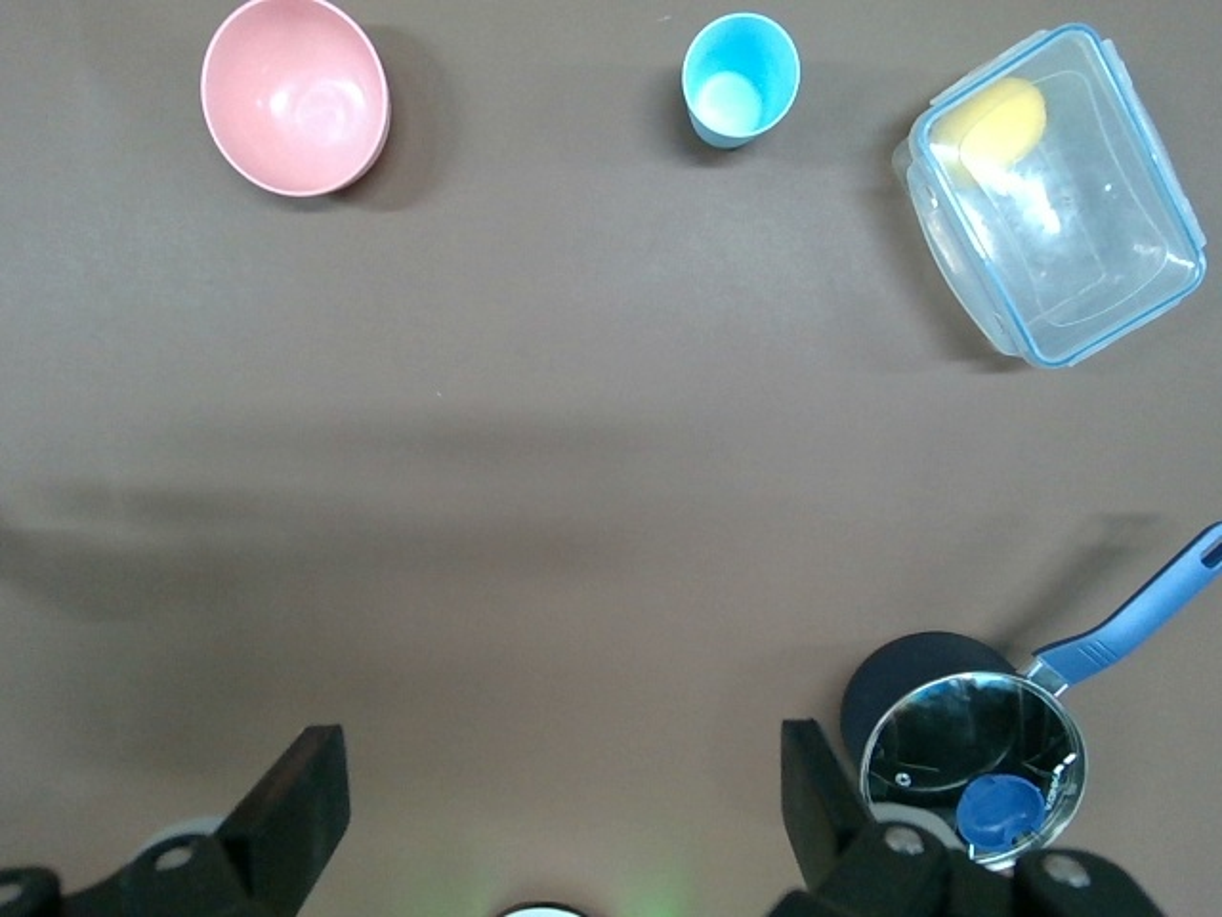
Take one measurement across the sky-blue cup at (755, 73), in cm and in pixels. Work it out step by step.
Actual size ≈ 8.6 cm
Edge pixels: (686, 96), (798, 59)
Size in pixels = √((798 − 686)² + (96 − 59)²) = 118 px
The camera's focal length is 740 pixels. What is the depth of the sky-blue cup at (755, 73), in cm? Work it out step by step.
Depth = focal length × actual size ÷ size in pixels = 740 × 8.6 ÷ 118 = 53.9 cm
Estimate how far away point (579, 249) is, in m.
0.585
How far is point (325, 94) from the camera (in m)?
0.555
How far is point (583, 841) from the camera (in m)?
0.682
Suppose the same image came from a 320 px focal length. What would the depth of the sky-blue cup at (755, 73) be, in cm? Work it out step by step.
Depth = focal length × actual size ÷ size in pixels = 320 × 8.6 ÷ 118 = 23.3 cm
